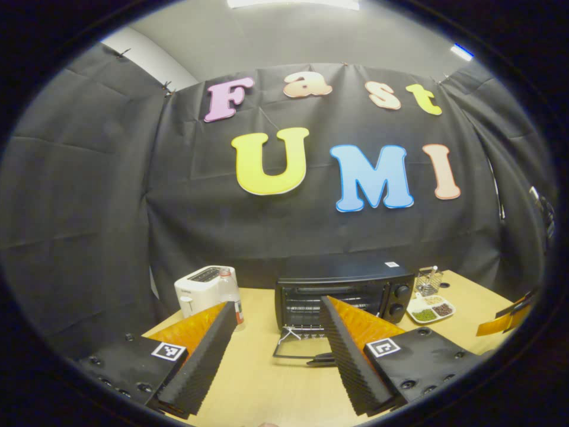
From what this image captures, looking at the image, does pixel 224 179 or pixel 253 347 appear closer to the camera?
pixel 253 347

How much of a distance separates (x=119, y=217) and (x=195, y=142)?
576mm

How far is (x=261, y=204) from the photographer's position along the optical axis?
0.773m

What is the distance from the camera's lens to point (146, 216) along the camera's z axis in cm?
77.4

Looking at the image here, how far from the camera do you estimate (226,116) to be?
878mm

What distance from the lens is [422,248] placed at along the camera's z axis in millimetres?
673

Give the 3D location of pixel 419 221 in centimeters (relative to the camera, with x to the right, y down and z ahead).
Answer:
(59.7, 3.6, 68.4)

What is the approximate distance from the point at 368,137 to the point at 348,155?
0.531 feet

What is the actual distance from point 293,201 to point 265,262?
31.1cm

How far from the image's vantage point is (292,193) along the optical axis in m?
0.765

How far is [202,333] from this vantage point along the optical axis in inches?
3.29

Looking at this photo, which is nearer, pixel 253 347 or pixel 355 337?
pixel 355 337

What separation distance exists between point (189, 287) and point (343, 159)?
77.7 cm

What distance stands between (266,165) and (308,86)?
0.599 meters

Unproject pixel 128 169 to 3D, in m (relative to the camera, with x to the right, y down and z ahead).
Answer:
(-0.757, -0.252, 0.677)

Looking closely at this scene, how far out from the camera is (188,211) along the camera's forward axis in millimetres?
800

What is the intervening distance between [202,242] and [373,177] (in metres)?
0.821

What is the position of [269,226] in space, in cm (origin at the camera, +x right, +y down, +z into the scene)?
(-5.9, 6.2, 76.8)

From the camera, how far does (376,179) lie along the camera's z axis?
72.8cm

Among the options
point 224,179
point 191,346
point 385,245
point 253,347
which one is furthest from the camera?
point 224,179

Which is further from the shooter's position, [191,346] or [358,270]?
[358,270]

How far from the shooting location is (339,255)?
1.969 ft

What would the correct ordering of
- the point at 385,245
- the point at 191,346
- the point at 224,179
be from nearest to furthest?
the point at 191,346 < the point at 385,245 < the point at 224,179
